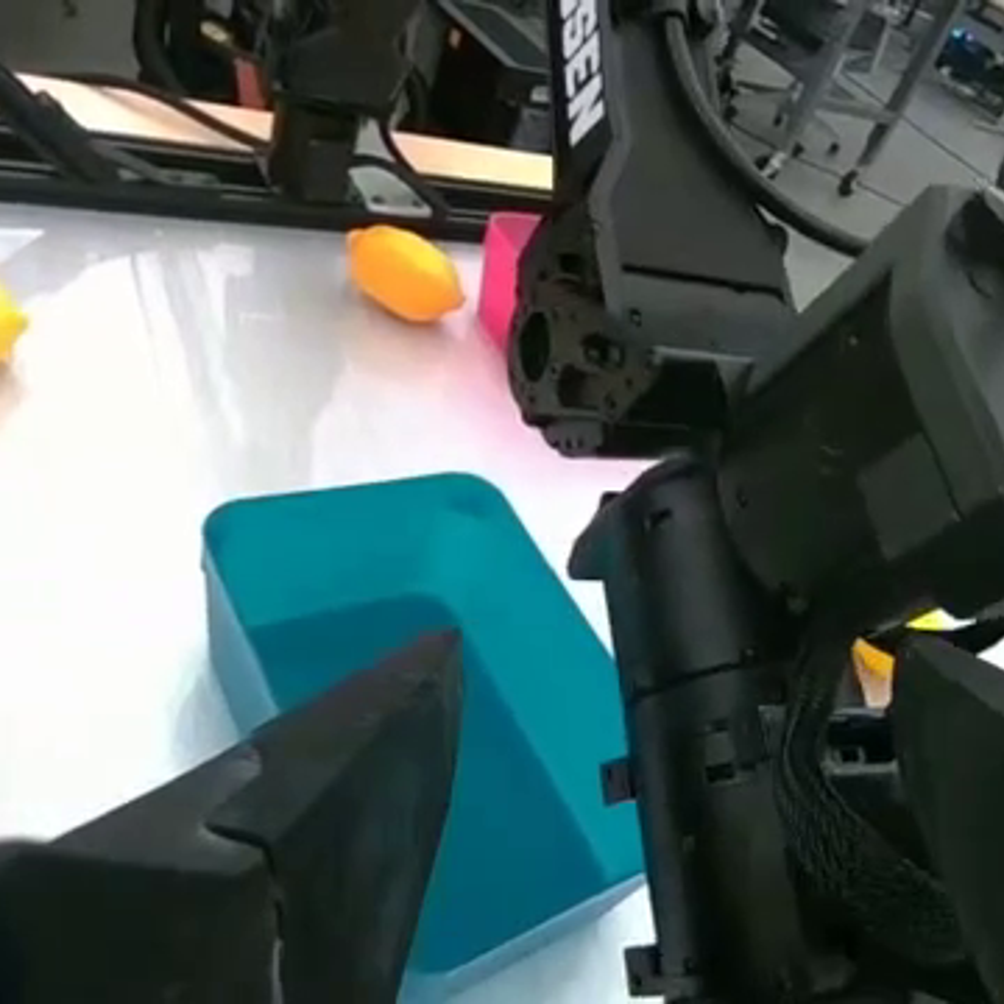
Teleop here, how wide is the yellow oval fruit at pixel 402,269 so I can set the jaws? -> 48 mm
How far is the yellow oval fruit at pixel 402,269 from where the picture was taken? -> 553 mm
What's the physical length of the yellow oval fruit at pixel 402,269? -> 77 mm
